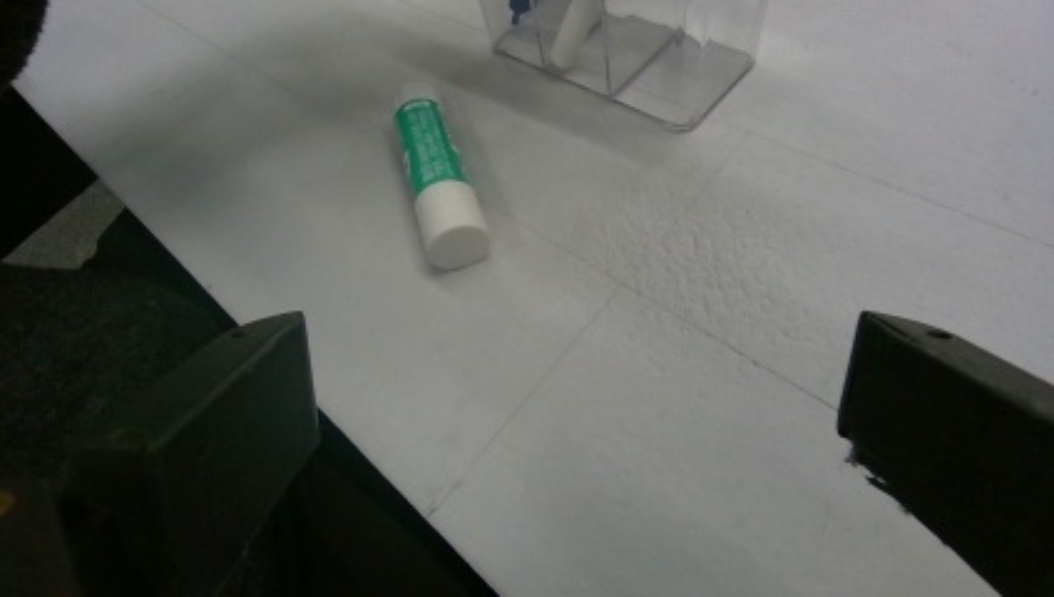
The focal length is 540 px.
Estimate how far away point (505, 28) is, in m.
0.28
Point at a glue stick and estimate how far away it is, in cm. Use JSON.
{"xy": [451, 225], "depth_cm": 20.5}
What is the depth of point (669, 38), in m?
0.20
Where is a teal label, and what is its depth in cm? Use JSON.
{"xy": [428, 155], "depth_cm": 22.7}
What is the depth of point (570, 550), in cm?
16.5
